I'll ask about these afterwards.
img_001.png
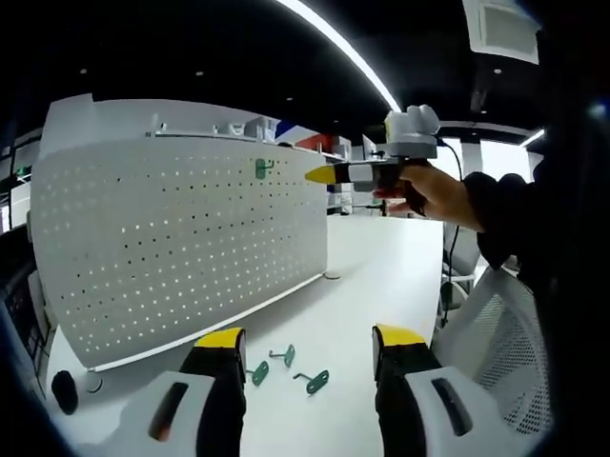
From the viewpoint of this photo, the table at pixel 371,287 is 53.0 cm away.
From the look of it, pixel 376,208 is 221.6 cm from the camera.
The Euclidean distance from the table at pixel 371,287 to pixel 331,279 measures 12.7 cm.
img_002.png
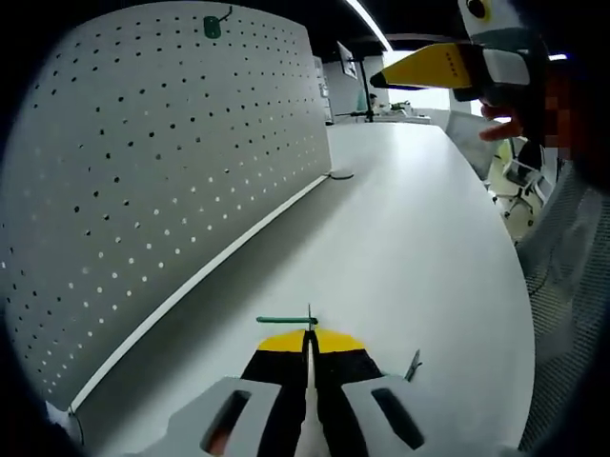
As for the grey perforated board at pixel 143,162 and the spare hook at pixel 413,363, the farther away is the grey perforated board.
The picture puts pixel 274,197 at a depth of 31.4 cm.
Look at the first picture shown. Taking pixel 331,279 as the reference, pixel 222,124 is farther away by 194.0 cm.
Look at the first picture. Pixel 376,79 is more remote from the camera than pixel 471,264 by 116.9 cm.
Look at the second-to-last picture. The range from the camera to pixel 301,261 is 54.7 cm.
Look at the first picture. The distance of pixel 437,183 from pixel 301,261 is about 40.5 cm.
